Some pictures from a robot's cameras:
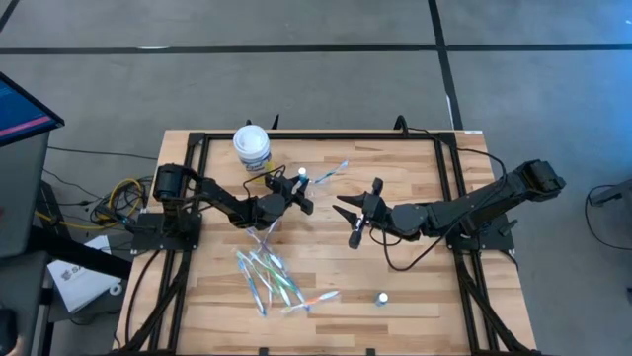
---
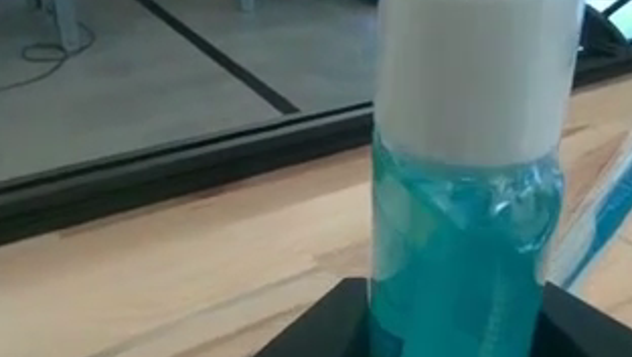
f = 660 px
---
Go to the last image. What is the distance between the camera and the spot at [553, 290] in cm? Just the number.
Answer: 9.4
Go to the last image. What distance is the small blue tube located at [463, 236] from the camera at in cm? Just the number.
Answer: 7.6
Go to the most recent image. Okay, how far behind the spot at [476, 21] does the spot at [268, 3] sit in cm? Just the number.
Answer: 339.1
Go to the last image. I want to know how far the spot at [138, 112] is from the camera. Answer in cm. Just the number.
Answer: 233.0
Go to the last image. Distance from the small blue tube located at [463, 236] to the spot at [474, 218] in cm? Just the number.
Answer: 0.3
